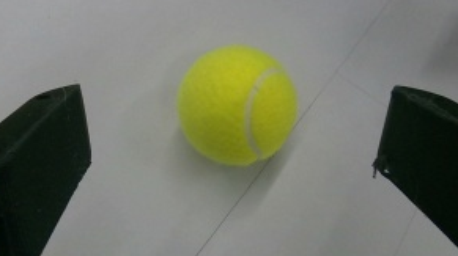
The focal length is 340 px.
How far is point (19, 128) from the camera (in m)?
0.072
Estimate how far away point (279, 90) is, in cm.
17.2
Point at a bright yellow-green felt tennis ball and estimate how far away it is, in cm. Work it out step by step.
Pixel: (236, 96)
Edges: (178, 105), (296, 105)
Span in pixels = 296 − 178 = 118 px
Real span ≈ 6.2 cm
Distance from the camera = focal length × real span / span in pixels = 340 × 6.2 / 118 = 17.9 cm
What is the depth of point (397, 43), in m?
0.284
